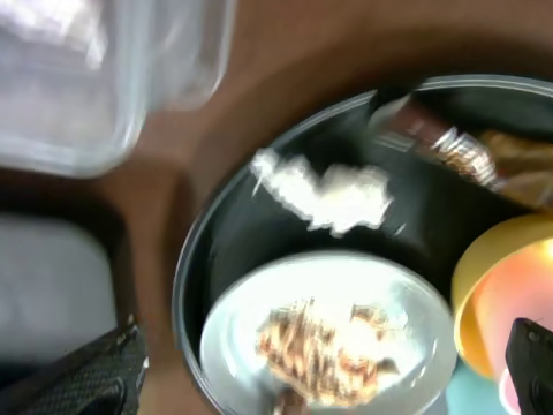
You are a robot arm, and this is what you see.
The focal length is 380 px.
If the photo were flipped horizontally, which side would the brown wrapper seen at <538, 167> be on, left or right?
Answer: Left
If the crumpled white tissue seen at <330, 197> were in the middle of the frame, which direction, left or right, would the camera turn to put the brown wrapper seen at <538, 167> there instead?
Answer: Right
